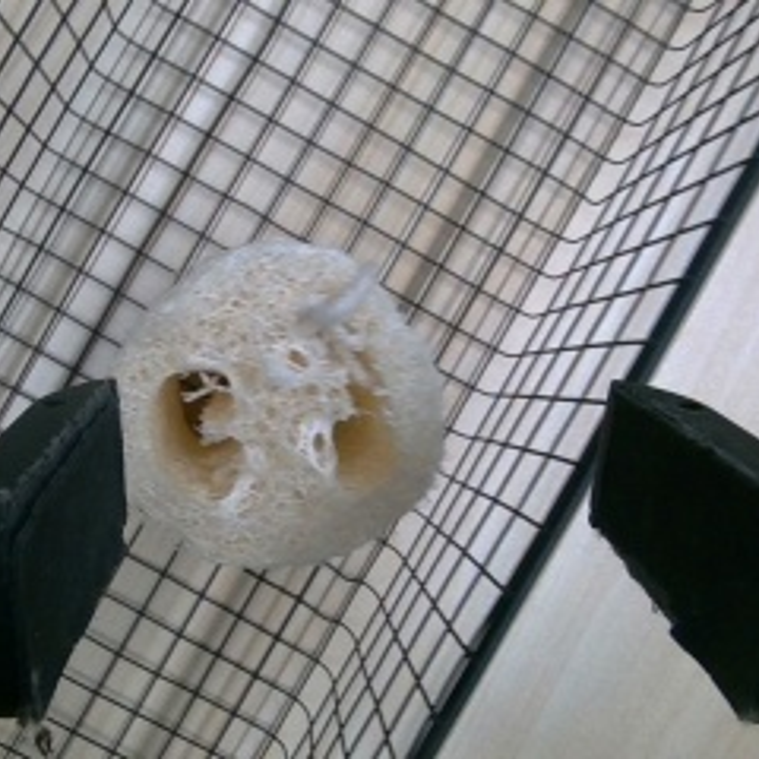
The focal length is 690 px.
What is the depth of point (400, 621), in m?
0.202
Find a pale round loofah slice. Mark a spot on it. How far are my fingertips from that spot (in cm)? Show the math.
Where the fingertips would meet: at (359, 425), depth ≈ 11.4 cm
Pale round loofah slice: at (279, 406), depth ≈ 12.1 cm
Ahead = object depth − fingertip depth = 12.1 − 11.4 = 0.7 cm
Right of the fingertips ≈ -1.3 cm
Down from the fingertips ≈ -0.3 cm
Distance = √(ahead² + right² + down²) = √(0.7² + (-1.3)² + (-0.3)²) = 1.5 cm
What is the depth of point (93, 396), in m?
0.089
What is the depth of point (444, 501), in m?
0.203
